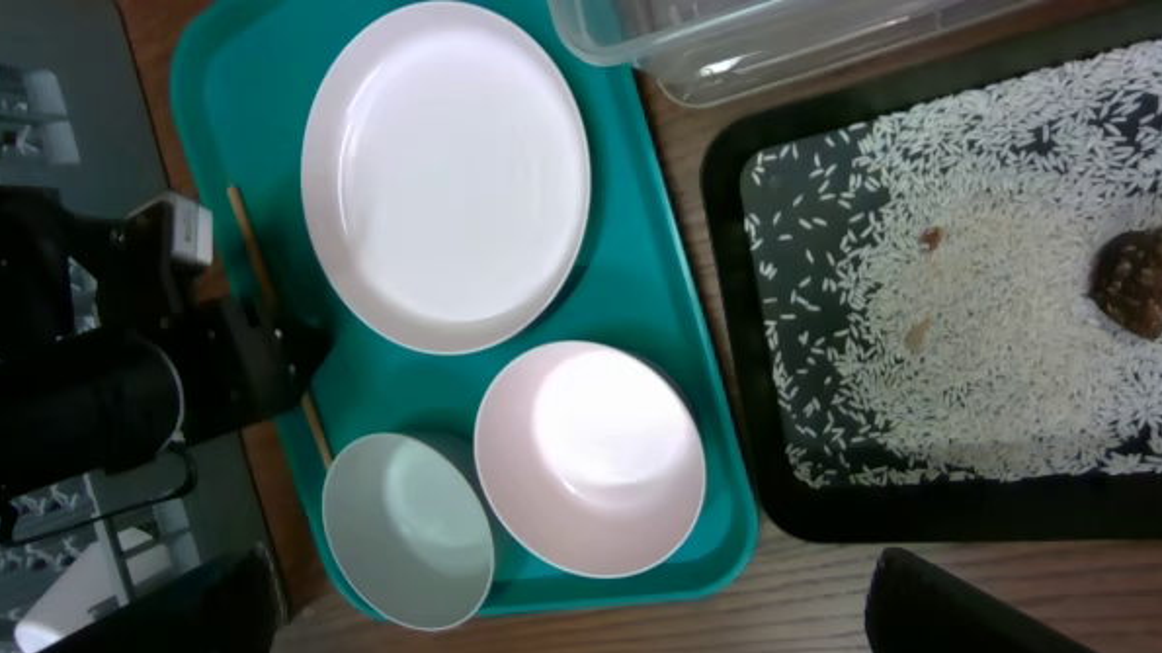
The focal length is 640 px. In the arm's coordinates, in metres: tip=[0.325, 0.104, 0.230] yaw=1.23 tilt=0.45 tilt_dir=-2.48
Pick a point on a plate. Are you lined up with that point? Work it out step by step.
Plate: pixel (446, 163)
Where the gripper would land: (753, 336)
Offset right in the image ≈ -0.172 m
Offset up in the image ≈ 0.087 m
Image right, in the arm's axes = (cos(yaw), sin(yaw)) = (cos(1.23), sin(1.23)) = (0.334, 0.942)
Image up, in the arm's axes = (-sin(yaw), cos(yaw)) = (-0.942, 0.334)
Move = offset right * image right + offset up * image up = -0.172 * (0.334, 0.942) + 0.087 * (-0.942, 0.334) = (-0.139, -0.133) m
Goal = tip + move = (0.325, 0.104) + (-0.139, -0.133) = (0.186, -0.029) m
Distance to move = sqrt((-0.139)^2 + (-0.133)^2) = 0.192 m
Lined up (within 0.02 m)? 0.192 >= 0.02, so no
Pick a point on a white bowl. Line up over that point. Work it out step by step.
White bowl: pixel (588, 452)
Where the gripper would land: (753, 336)
Offset right in the image ≈ -0.085 m
Offset up in the image ≈ -0.071 m
Image right, in the arm's axes = (cos(yaw), sin(yaw)) = (cos(1.23), sin(1.23)) = (0.334, 0.942)
Image up, in the arm's axes = (-sin(yaw), cos(yaw)) = (-0.942, 0.334)
Move = offset right * image right + offset up * image up = -0.085 * (0.334, 0.942) + (-0.071) * (-0.942, 0.334) = (0.038, -0.104) m
Goal = tip + move = (0.325, 0.104) + (0.038, -0.104) = (0.363, 0.000) m
Distance to move = sqrt(0.038^2 + (-0.104)^2) = 0.111 m
Lined up already (within 0.02 m)? 0.111 >= 0.02, so no
